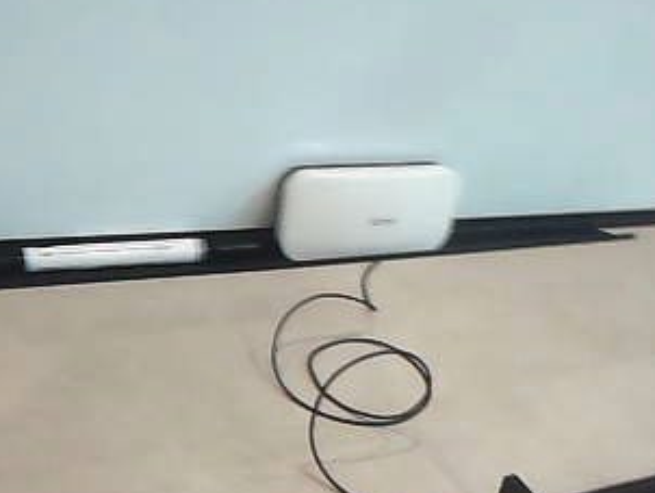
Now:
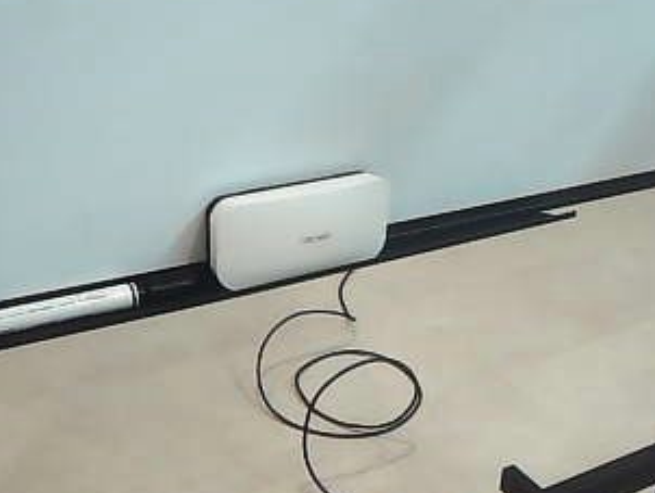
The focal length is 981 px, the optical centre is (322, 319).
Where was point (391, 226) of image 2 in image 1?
[457, 221]
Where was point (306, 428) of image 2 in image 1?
[315, 410]
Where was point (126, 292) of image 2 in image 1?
[191, 246]
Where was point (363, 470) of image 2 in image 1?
[365, 458]
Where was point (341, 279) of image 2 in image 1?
[368, 268]
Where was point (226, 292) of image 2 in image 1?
[286, 261]
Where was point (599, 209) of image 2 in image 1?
[628, 235]
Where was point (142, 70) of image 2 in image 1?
[242, 31]
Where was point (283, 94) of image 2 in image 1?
[371, 75]
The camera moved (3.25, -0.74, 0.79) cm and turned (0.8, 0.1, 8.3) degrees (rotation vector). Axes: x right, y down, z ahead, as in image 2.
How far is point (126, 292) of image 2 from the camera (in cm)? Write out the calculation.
Same point in image 1: (191, 246)
Lens distortion: small
With the camera's turn undone = (191, 246) rotated by (-0.8, -0.1, -8.3) degrees = (181, 279)
Parallax in x = 181 - 126 = 55 px
Pixels from centre = 181 - 322 = -141 px
Depth = (focal length * move right - pixels from centre * move ahead) / parallax = (981 * 3.25 - (-141) * 0.79) / 55 = (3188.25 - (-111.39)) / 55 = 3299.64 / 55 = 60.0 cm
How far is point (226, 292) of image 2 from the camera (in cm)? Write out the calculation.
Same point in image 1: (286, 261)
Lens distortion: small
With the camera's turn undone = (286, 261) rotated by (-0.8, -0.1, -8.3) degrees = (277, 281)
Parallax in x = 277 - 226 = 51 px
Pixels from centre = 277 - 322 = -45 px
Depth = (focal length * move right - pixels from centre * move ahead) / parallax = (981 * 3.25 - (-45) * 0.79) / 51 = (3188.25 - (-35.55)) / 51 = 3223.8 / 51 = 63.2 cm
